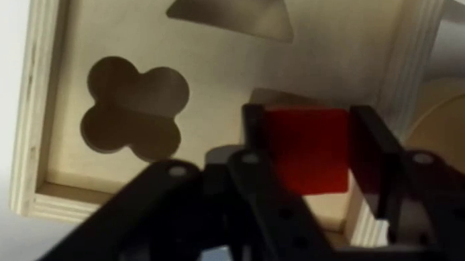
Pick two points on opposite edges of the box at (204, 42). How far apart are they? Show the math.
True span: about 14.2 cm
Endpoints: (29, 20), (423, 70)
Span in pixels = sqrt((423 - 29)^2 + (70 - 20)^2) = 397 px
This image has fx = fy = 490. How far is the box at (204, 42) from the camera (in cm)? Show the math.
Depth = focal length * true span / span in pixels = 490 * 14.2 / 397 = 17.5 cm
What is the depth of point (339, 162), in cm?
15.7
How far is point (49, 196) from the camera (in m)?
0.18
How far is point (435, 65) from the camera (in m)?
0.32
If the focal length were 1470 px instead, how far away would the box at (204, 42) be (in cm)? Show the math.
Depth = focal length * true span / span in pixels = 1470 * 14.2 / 397 = 52.6 cm
